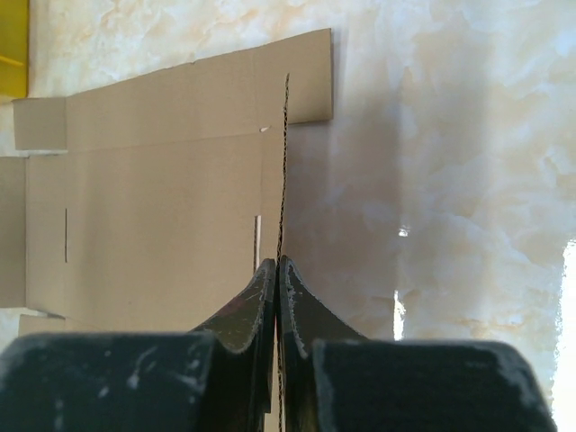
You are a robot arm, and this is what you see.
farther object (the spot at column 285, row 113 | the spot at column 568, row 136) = spot at column 285, row 113
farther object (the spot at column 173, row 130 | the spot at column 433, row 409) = spot at column 173, row 130
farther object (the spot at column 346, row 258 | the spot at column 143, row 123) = spot at column 143, row 123
